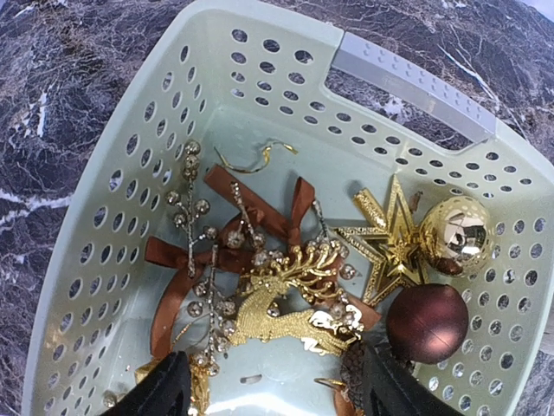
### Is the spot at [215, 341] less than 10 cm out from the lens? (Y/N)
N

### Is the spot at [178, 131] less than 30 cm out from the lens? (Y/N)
Y

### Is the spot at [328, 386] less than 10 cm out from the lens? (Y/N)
N

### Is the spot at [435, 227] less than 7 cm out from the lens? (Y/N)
N

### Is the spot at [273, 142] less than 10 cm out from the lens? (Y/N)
N

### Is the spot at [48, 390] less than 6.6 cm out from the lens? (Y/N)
N

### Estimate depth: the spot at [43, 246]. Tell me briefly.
15.8 cm.

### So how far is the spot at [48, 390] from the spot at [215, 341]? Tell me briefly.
~9.5 cm

